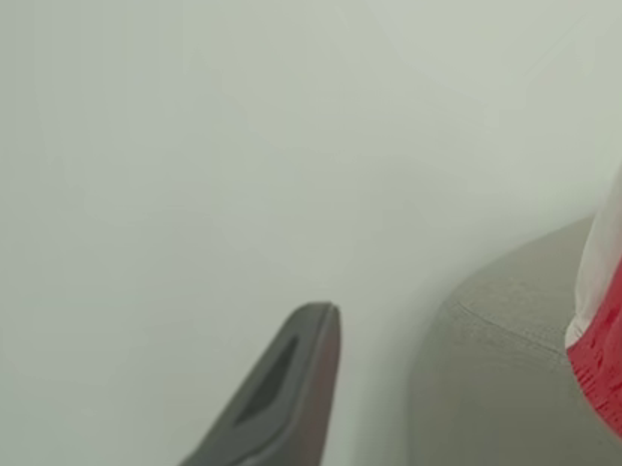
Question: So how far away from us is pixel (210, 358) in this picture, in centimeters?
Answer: 60.2 centimeters.

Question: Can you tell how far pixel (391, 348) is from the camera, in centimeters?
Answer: 70.5 centimeters.

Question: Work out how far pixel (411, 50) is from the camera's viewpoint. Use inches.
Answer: 24.1 inches.

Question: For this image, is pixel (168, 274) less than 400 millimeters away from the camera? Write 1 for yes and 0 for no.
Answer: 0

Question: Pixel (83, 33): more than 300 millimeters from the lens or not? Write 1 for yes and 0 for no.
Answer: 1

